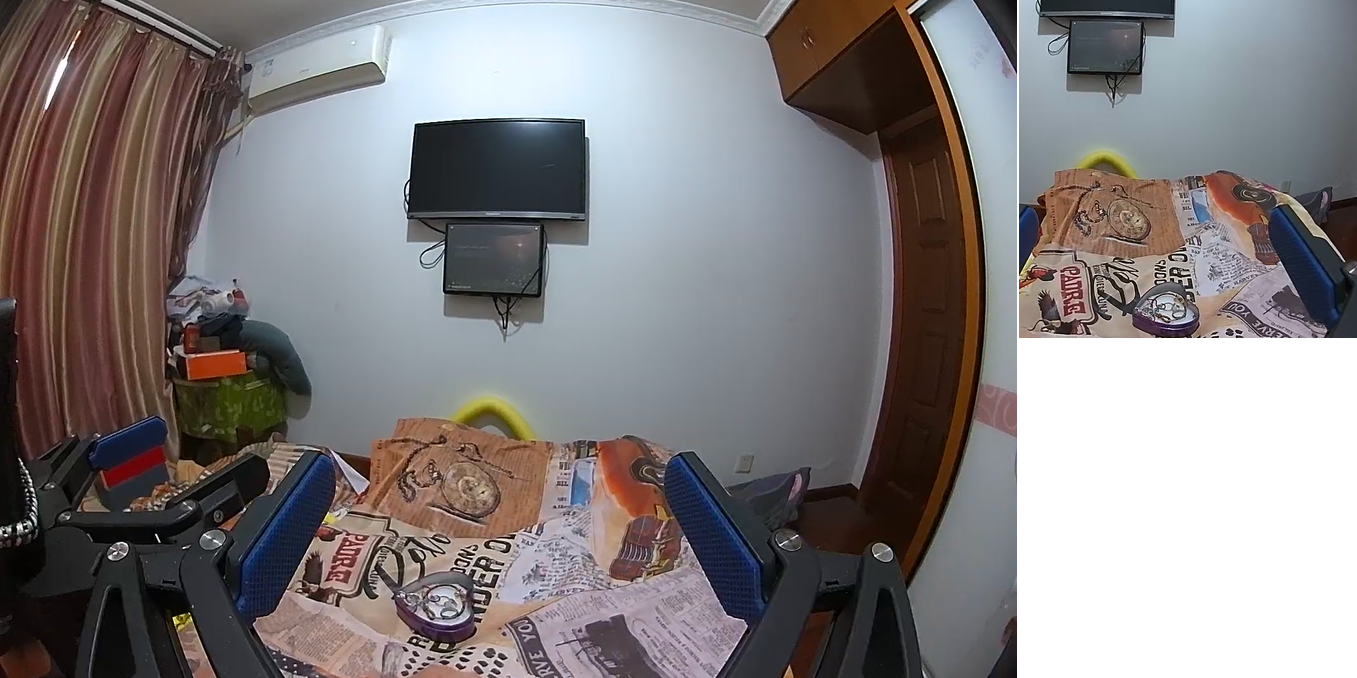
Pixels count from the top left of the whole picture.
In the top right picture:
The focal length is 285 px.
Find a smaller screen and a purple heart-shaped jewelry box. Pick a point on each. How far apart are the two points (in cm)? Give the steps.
Smaller screen: pixel (1105, 47), depth ~ 143.8 cm
Purple heart-shaped jewelry box: pixel (1165, 312), depth ~ 37.8 cm
Offset in the image plane ~ 75.7 cm
Depth offset = 143.8 - 37.8 = 106.0 cm
Total distance = sqrt(offset in the image plane**2 + depth offset**2) = sqrt(75.7**2 + 106.0**2) = 130.3 cm
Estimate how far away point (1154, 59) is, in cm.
156.0
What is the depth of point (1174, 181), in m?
1.065
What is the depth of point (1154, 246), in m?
0.701
